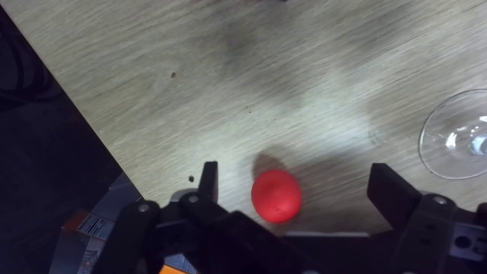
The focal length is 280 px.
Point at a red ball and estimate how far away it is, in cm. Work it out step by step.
Pixel: (276, 195)
Opposite edges: (276, 169), (276, 223)
Apparent size = 223 - 169 = 54 px
Physical size ~ 4.1 cm
Distance from the camera = focal length * physical size / apparent size = 280 * 4.1 / 54 = 21.3 cm
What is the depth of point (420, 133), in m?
0.225
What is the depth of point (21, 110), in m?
0.955
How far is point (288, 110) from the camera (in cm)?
22.0
